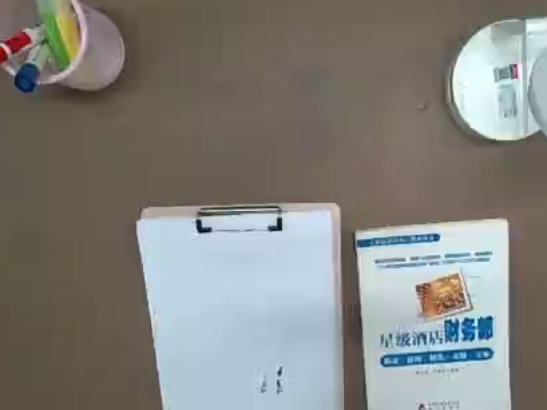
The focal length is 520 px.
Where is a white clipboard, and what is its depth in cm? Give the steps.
Pixel: (242, 278)
Edge pixels: (153, 331), (341, 326)
Apparent span = sqrt((341 - 153)^2 + (331 - 326)^2) = 188 px
Actual span: about 22.1 cm
Depth = focal length * actual span / apparent span = 520 * 22.1 / 188 = 61.1 cm
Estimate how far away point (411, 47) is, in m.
0.540
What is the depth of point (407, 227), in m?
0.572
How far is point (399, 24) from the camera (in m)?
0.535
